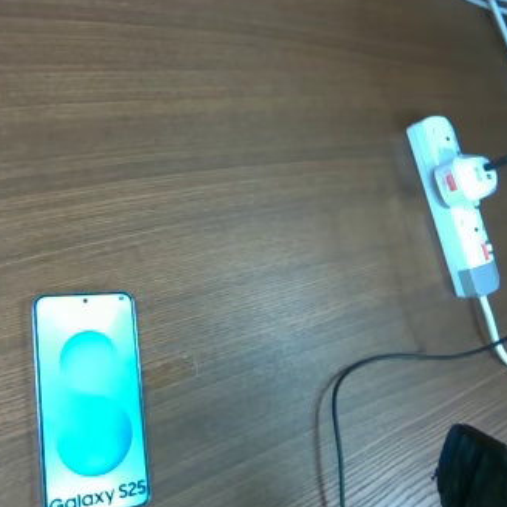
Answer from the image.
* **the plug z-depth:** 513 mm
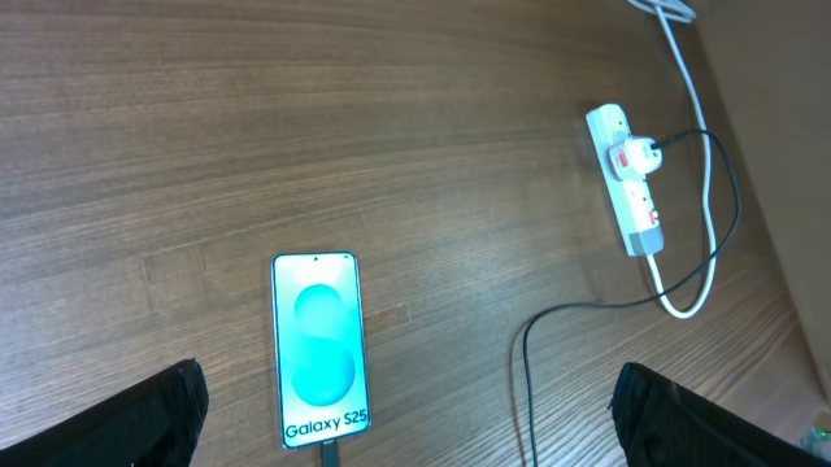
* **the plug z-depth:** 513 mm
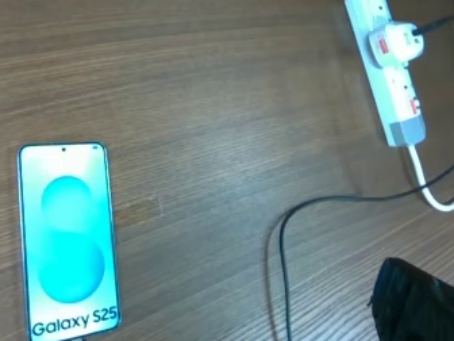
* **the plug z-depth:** 513 mm
